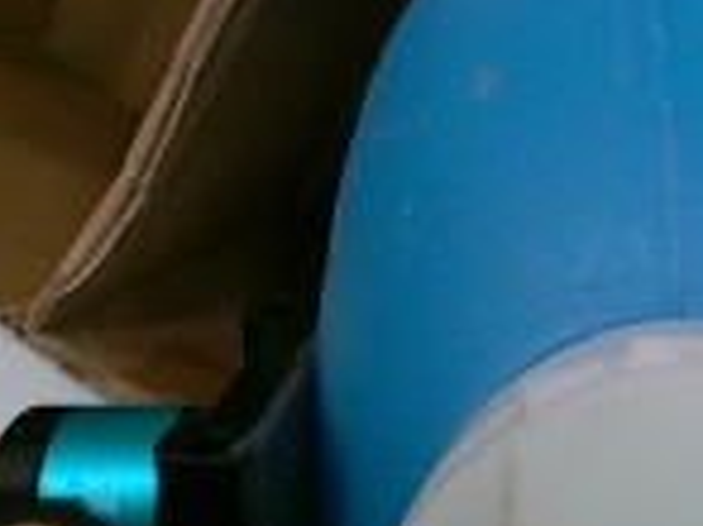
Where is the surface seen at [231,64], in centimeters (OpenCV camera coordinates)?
(-1.8, -3.1, 17.4)

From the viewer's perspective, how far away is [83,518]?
3.16 inches

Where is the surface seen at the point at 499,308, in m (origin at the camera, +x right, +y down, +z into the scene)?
(0.011, 0.003, 0.079)

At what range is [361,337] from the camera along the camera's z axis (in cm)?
8.8

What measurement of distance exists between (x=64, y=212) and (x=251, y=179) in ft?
0.122

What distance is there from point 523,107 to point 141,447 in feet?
0.141

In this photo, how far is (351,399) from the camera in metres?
0.088

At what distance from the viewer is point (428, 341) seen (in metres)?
0.082

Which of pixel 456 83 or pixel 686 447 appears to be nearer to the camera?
pixel 686 447

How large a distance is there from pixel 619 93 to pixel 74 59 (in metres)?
0.278

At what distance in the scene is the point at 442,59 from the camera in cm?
9.2

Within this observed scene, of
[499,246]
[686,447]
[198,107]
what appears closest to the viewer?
[686,447]

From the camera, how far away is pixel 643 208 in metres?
0.077

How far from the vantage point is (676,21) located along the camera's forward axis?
8.5 cm

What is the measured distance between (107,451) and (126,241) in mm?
83

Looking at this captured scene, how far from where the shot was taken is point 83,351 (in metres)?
0.168

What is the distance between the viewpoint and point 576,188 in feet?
0.261

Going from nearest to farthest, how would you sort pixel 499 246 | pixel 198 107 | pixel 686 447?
pixel 686 447 < pixel 499 246 < pixel 198 107

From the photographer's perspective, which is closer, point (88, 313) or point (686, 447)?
point (686, 447)

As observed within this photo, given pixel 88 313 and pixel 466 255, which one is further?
pixel 88 313

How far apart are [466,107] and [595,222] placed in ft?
0.054

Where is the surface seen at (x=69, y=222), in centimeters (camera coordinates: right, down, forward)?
(-5.3, -0.7, 21.5)

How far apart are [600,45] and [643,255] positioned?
2.0cm
